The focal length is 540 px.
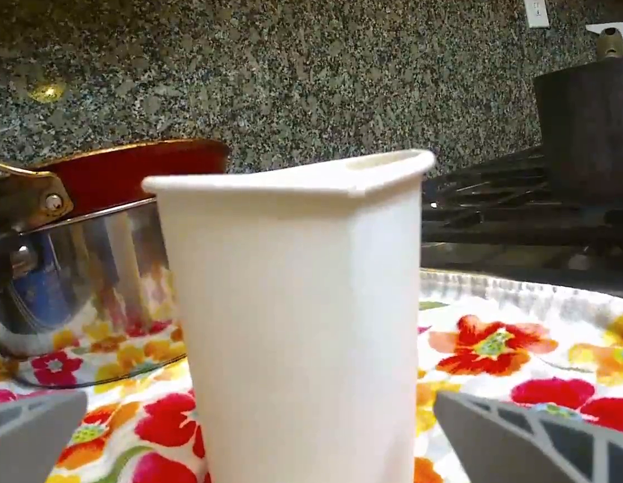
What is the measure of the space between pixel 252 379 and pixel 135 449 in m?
0.128

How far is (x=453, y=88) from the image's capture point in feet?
2.944

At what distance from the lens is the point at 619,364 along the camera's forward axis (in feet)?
0.722

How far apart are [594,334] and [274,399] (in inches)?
7.47

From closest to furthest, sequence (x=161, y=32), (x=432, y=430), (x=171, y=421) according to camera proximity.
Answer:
1. (x=432, y=430)
2. (x=171, y=421)
3. (x=161, y=32)

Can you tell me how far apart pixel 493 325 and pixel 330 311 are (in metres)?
0.197

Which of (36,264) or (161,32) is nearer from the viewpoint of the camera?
(36,264)

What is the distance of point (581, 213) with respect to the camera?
1.335ft

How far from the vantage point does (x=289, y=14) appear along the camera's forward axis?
0.709 metres

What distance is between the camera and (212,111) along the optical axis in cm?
64.7

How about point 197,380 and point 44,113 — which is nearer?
point 197,380

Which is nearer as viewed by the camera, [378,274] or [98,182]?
[378,274]

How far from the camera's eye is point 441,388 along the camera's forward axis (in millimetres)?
236

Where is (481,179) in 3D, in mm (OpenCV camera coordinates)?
(219, -78, 700)

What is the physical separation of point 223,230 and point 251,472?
0.064 metres

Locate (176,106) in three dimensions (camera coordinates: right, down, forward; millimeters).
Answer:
(-155, -158, 620)

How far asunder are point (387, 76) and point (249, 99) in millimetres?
244

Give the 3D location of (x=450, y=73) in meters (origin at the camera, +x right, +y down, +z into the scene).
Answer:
(0.231, -0.274, 0.893)

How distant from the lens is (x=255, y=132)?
683 millimetres

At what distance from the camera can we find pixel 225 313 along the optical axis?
0.393 ft

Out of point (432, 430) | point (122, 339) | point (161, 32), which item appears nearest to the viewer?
point (432, 430)

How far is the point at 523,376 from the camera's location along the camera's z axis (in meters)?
0.230

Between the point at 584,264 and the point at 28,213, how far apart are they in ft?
1.085
